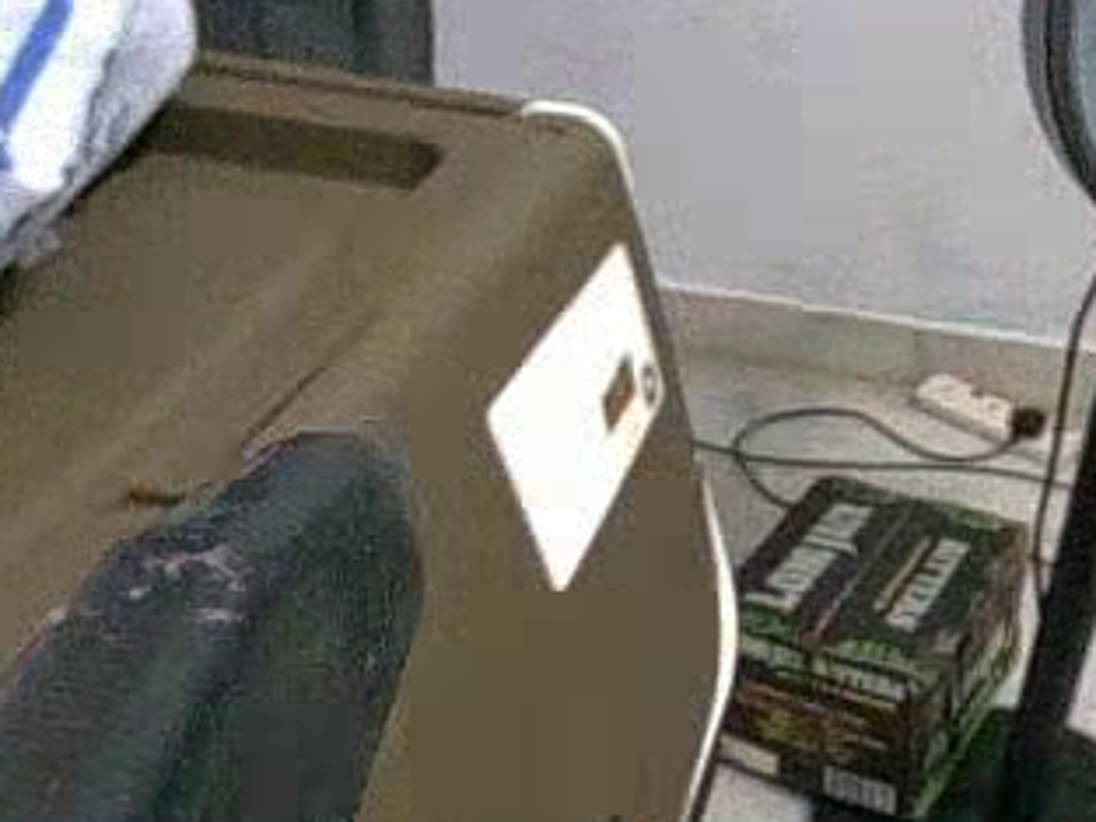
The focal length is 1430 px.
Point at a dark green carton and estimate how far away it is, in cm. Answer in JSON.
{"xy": [877, 645], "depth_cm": 102.1}
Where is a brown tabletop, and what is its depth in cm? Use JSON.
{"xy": [187, 337], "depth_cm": 29.8}
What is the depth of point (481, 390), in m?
0.308
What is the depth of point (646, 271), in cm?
40.6
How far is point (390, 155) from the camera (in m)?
0.374
